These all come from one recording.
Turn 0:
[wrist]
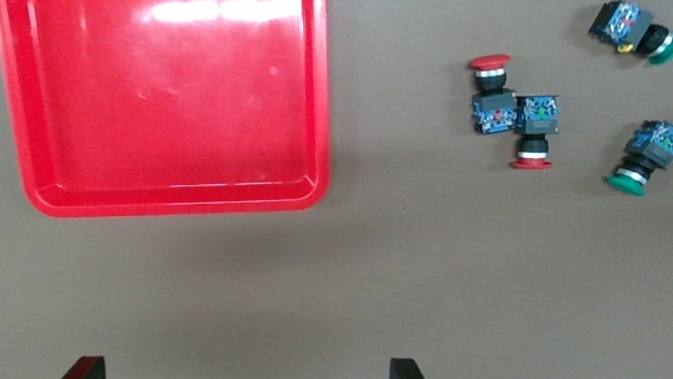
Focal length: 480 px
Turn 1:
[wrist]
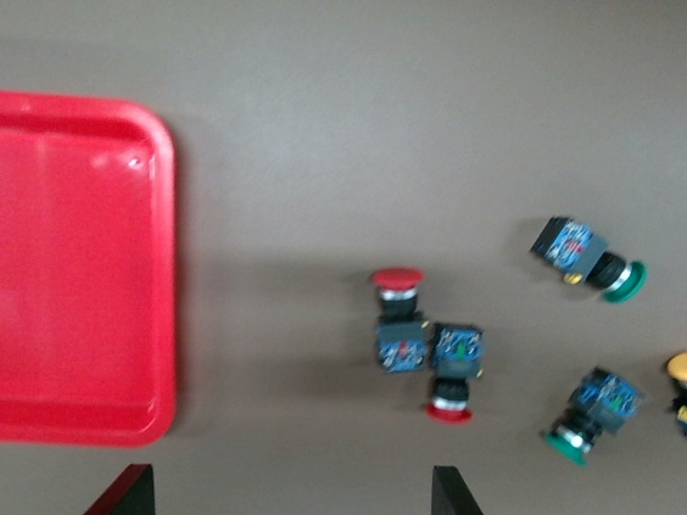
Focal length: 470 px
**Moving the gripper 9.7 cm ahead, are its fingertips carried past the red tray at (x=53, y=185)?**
no

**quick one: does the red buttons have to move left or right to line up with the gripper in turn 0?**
left

